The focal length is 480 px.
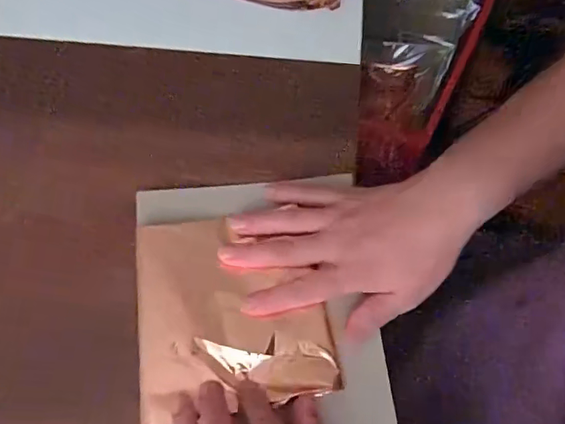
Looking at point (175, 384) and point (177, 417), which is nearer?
point (177, 417)

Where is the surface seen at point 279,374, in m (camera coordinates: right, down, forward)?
(-0.002, 0.109, 0.317)

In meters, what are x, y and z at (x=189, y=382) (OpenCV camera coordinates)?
(-0.063, 0.116, 0.324)

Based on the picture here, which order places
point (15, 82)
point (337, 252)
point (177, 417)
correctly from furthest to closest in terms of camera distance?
point (15, 82) → point (337, 252) → point (177, 417)

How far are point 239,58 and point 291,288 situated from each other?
0.703 ft

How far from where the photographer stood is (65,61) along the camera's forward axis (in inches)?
16.77

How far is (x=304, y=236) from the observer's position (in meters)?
0.338

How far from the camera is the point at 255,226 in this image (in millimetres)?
350

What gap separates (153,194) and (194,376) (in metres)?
0.135

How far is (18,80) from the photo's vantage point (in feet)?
1.381

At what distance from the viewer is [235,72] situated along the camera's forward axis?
0.431 meters

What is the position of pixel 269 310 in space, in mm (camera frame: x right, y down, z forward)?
(-9, 68, 329)

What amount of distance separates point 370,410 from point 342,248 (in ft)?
0.361

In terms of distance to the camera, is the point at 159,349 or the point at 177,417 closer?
the point at 177,417

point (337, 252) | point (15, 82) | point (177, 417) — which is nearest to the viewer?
point (177, 417)

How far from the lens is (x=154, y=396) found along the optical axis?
316 mm

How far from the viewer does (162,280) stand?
1.130ft

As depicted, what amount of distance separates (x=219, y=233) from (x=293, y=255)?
6.1cm

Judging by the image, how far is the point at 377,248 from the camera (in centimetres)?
31.2

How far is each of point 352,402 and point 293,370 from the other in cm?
4.5

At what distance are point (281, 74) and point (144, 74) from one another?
0.388 feet

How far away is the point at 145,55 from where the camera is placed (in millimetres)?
427
